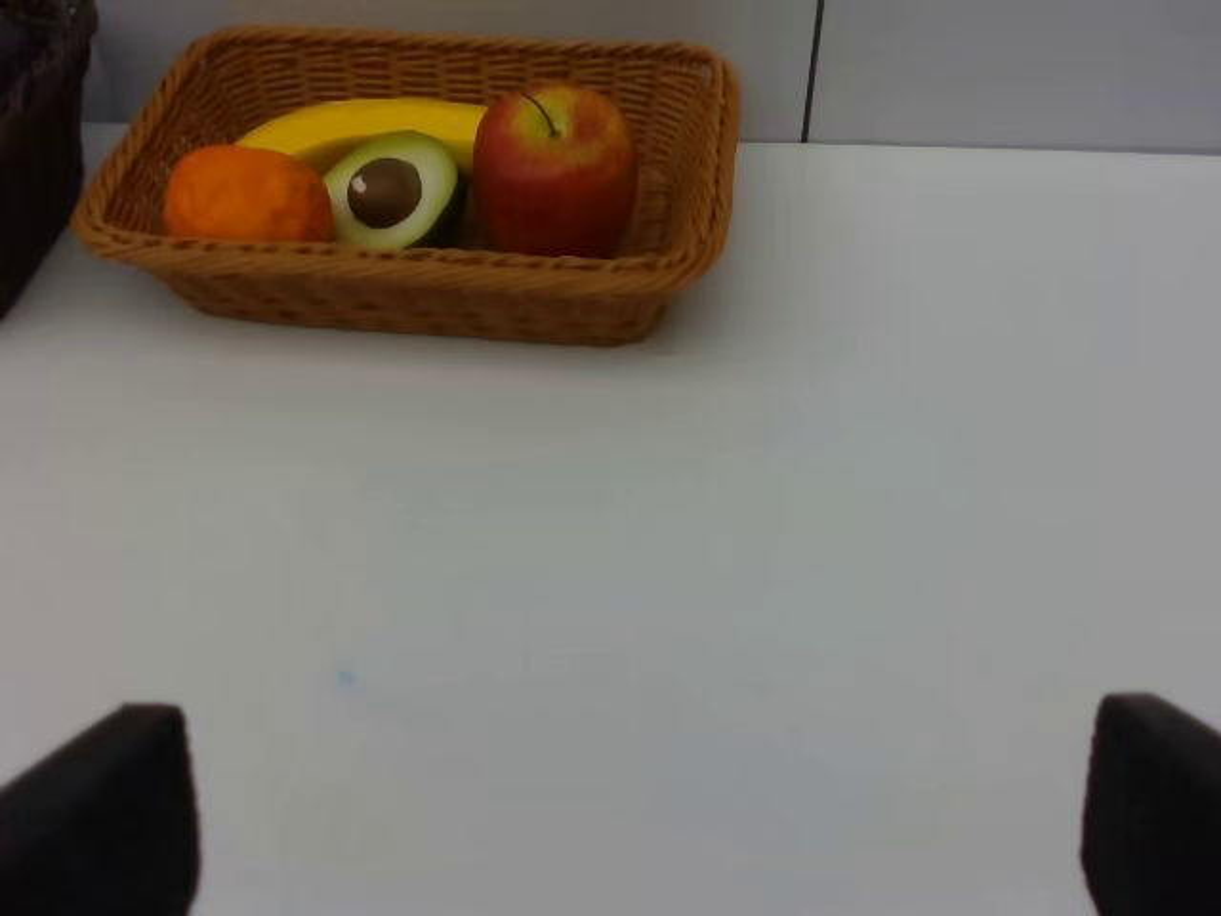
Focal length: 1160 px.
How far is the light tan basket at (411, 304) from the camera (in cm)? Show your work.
True size ≈ 29.8 cm
Edges: (98, 172), (733, 198)
Size in the image = √((733 - 98)² + (198 - 172)²) = 636 px
Distance from the camera = focal length × true size / size in the image = 1160 × 29.8 / 636 = 54.4 cm
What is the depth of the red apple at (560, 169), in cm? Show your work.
True size ≈ 7.8 cm
Edges: (474, 163), (636, 175)
Size in the image = √((636 - 474)² + (175 - 163)²) = 162 px
Distance from the camera = focal length × true size / size in the image = 1160 × 7.8 / 162 = 55.9 cm
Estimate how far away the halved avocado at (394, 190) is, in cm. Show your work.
True size ≈ 6.6 cm
Edges: (331, 195), (465, 185)
Size in the image = √((465 - 331)² + (195 - 185)²) = 134 px
Distance from the camera = focal length × true size / size in the image = 1160 × 6.6 / 134 = 57.1 cm
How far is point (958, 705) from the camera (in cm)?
44.4
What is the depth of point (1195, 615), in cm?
47.5
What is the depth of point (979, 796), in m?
0.419
